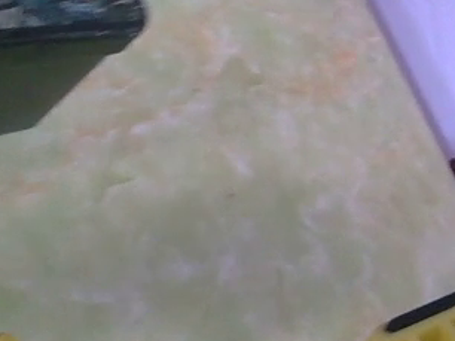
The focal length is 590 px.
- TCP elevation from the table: 16.5 centimeters.
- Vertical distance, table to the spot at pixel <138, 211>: 0.0 centimeters.
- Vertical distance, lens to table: 22.9 centimeters.
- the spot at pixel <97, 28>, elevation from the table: 8.5 centimeters.
